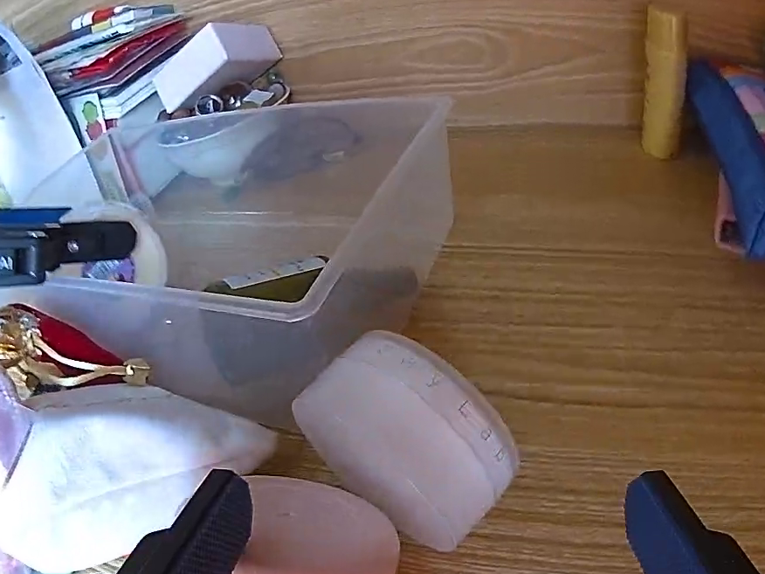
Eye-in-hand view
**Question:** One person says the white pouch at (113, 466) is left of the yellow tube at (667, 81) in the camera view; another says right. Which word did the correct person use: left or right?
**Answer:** left

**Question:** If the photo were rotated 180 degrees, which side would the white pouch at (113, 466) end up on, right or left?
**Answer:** right

